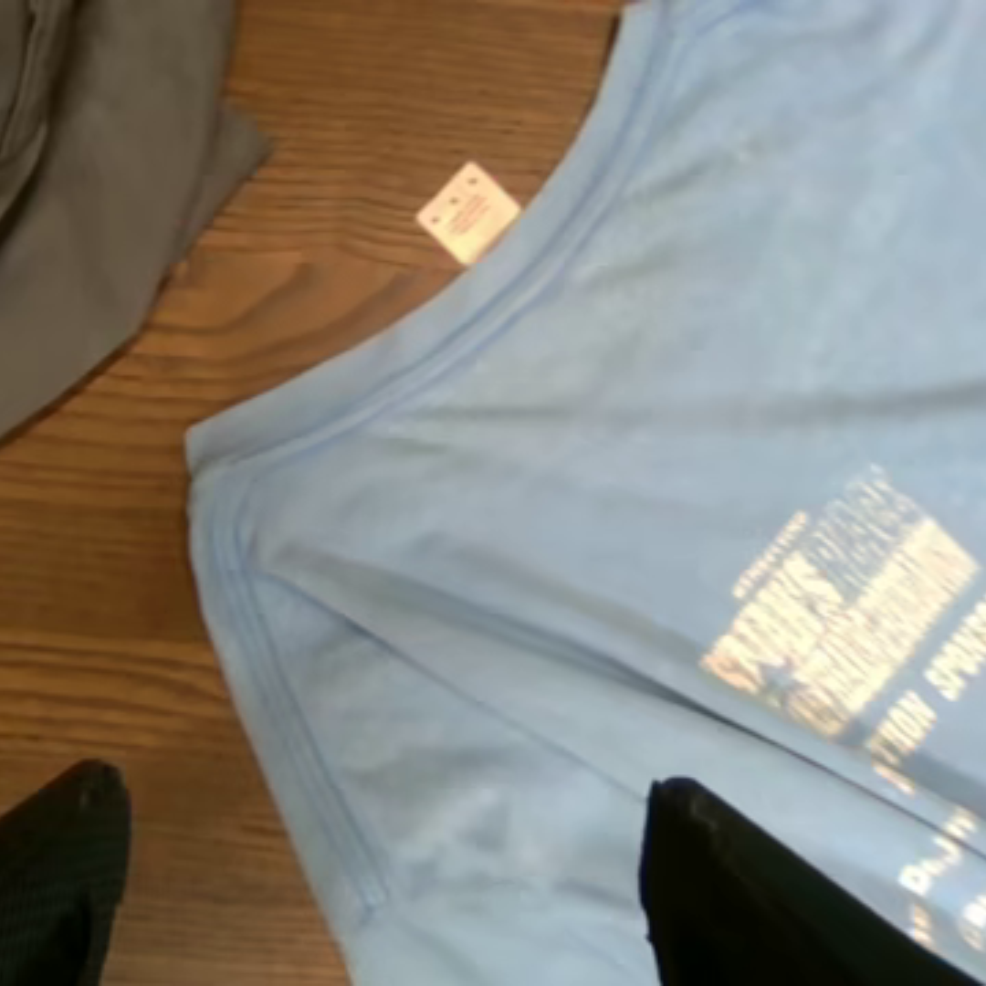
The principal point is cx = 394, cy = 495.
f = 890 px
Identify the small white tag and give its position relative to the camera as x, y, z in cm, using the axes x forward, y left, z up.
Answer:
28.3, -2.5, 8.9
